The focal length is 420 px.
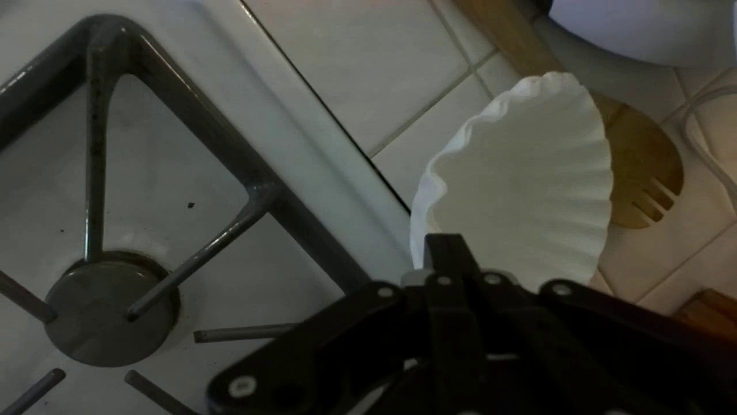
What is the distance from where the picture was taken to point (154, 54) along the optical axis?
0.686 ft

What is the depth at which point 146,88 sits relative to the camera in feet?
0.774

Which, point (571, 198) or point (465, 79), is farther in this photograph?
point (465, 79)

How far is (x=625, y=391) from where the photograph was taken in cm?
7.6

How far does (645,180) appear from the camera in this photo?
0.949 feet

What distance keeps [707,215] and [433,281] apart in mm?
307

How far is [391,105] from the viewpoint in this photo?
0.244 meters

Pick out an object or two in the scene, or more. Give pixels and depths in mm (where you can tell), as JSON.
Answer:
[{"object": "tiled bench", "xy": [368, 69], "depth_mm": 236}, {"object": "white coffee filter", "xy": [521, 184]}, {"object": "stove", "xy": [173, 178], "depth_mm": 260}, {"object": "slotted wooden spoon", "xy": [645, 168], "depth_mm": 286}]

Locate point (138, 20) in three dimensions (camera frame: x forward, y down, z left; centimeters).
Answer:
(20.8, -9.4, 11.5)

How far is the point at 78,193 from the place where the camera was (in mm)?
250

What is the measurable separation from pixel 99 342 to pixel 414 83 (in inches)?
9.45

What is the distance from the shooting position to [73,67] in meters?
0.203

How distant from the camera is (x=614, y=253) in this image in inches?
12.35

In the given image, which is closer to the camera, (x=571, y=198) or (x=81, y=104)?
(x=571, y=198)

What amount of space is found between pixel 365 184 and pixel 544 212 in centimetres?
10.2

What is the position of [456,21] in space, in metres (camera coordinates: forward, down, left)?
(0.237, -0.107, -0.048)

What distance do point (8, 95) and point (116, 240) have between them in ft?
0.318

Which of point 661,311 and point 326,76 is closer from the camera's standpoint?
point 326,76
